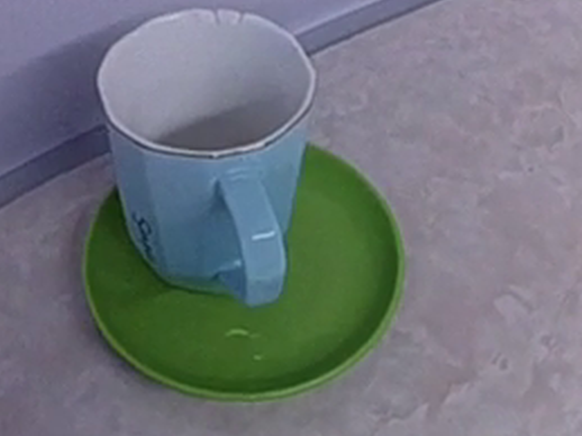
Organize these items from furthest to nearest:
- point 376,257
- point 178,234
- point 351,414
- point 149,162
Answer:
point 376,257 → point 351,414 → point 178,234 → point 149,162

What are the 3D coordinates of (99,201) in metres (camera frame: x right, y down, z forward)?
(-0.100, -0.009, 0.408)

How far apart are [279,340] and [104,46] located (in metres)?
0.19

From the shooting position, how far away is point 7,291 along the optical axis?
372 millimetres

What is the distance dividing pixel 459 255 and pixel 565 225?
0.07 metres

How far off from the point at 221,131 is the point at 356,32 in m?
0.19

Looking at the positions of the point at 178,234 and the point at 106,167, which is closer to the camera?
the point at 178,234

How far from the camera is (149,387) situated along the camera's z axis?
1.135ft

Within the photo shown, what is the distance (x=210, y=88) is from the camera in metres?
0.34

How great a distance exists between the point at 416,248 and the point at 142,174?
16.4 centimetres

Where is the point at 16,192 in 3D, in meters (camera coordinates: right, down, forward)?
(-0.149, -0.015, 0.415)

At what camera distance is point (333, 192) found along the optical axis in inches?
15.82

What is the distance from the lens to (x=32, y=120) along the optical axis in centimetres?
41.9

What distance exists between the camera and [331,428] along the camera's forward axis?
0.34 m

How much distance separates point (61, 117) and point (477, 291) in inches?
9.61

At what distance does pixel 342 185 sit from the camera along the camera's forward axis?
1.318ft

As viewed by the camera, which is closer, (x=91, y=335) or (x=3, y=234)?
(x=91, y=335)

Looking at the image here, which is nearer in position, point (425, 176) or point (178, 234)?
point (178, 234)

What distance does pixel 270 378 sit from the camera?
34.3 cm

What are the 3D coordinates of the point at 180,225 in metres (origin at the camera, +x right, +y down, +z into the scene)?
(-0.043, 0.003, 0.308)

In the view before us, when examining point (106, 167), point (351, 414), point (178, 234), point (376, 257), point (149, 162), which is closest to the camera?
point (149, 162)

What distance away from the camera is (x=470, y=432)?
33.7 cm

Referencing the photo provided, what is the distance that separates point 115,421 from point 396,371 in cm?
12.8
